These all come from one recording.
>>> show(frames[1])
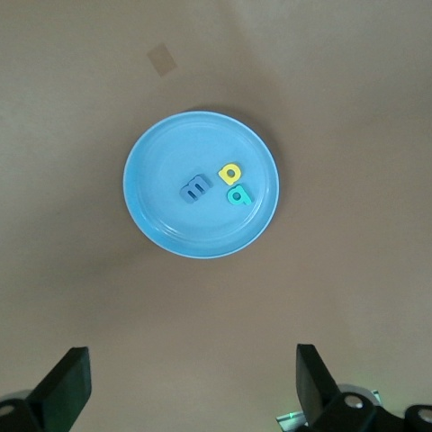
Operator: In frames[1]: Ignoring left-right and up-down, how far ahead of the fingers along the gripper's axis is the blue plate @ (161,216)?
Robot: about 12.5 inches
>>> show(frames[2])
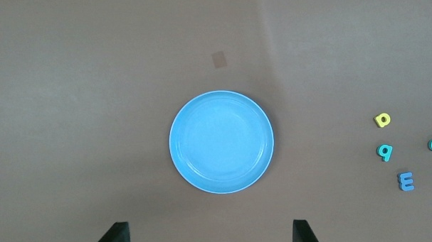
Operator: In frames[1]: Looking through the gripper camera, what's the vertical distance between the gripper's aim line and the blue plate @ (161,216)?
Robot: 1.5 inches up
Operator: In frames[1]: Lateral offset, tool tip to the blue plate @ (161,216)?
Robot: 2.6 inches left
